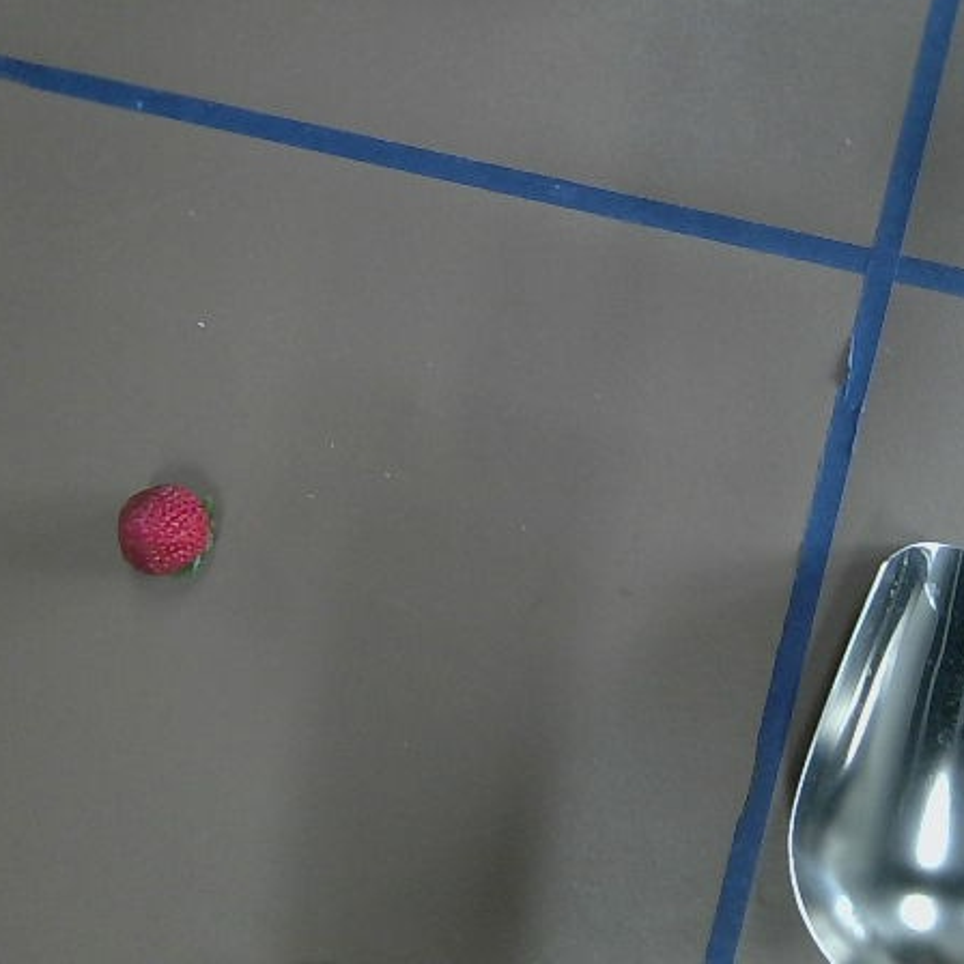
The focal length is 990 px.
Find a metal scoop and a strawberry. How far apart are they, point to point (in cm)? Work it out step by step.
Metal scoop: at (947, 773), depth: about 33.0 cm
Strawberry: at (164, 532), depth: about 34.6 cm
Gap across the image: about 27.7 cm
Depth gap = 34.6 - 33.0 = 1.6 cm
Total distance = sqrt(gap across the image^2 + depth gap^2) = sqrt(27.7^2 + 1.6^2) = 27.7 cm
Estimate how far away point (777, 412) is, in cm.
36.1
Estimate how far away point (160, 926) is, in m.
0.360
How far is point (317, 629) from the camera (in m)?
0.365
